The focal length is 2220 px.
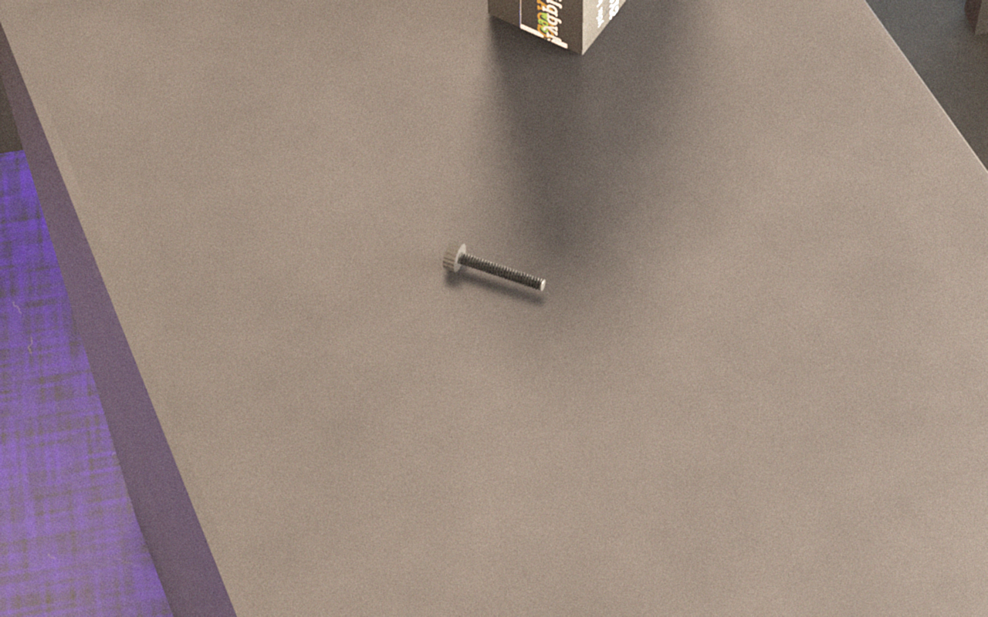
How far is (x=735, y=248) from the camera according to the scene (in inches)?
27.97

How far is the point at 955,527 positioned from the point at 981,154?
186.9cm

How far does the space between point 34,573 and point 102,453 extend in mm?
81

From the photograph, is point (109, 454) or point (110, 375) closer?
point (110, 375)

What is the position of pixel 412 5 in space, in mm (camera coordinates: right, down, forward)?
(-28, -106, 775)

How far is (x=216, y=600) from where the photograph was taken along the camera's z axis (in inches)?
28.13

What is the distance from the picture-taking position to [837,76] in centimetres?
75.2

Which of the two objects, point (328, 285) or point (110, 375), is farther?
point (110, 375)

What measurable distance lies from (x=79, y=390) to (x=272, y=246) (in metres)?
0.59

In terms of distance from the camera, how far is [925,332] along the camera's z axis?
690mm

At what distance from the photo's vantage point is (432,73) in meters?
0.76

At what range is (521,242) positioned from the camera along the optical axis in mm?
714

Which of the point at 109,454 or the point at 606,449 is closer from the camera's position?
the point at 606,449

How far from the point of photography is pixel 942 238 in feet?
2.33

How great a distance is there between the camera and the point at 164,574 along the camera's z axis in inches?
43.57

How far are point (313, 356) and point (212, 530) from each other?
67mm

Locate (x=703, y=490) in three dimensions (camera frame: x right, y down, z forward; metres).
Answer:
(0.062, 0.054, 0.658)

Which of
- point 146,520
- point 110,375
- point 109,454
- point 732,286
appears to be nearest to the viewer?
point 732,286

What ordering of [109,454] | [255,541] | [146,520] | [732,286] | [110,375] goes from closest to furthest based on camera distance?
[255,541] < [732,286] < [110,375] < [146,520] < [109,454]

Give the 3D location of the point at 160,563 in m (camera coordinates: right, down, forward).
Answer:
(-0.164, 0.125, 1.092)

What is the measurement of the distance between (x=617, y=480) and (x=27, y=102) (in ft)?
0.88

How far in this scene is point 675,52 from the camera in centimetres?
76.0
